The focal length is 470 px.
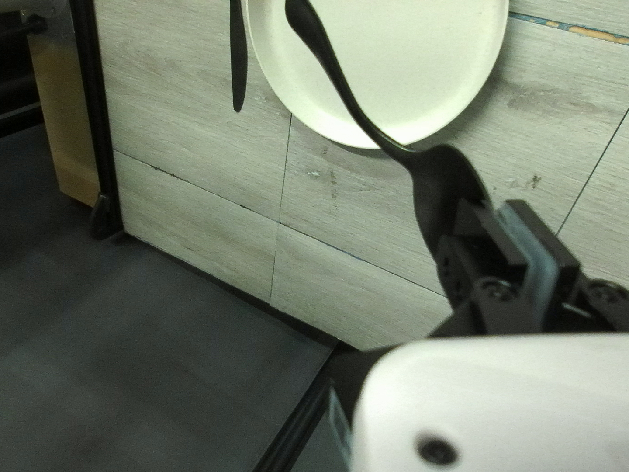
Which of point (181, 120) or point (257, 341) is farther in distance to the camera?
point (257, 341)

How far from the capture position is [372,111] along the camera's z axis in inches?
19.37

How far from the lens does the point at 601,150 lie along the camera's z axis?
415 millimetres

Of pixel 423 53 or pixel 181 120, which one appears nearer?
pixel 423 53

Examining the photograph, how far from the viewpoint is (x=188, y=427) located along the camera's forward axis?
0.650 m

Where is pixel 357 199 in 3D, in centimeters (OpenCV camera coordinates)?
(5.1, -4.3, 56.4)

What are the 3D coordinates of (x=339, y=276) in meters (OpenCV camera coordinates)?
(0.033, 0.055, 0.642)

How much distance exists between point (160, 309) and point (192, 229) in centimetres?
14.8

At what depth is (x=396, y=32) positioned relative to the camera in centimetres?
44.3

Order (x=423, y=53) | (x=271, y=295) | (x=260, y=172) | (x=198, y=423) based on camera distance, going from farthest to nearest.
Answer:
(x=271, y=295) > (x=198, y=423) > (x=260, y=172) > (x=423, y=53)

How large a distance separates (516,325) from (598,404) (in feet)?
0.112

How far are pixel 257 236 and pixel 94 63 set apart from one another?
331mm

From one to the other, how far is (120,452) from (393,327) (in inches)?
15.54

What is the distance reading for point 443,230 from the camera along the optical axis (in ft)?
0.530

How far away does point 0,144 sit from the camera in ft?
3.180

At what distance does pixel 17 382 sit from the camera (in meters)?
0.637

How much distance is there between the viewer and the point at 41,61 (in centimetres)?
71.4

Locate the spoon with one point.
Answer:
(347,98)
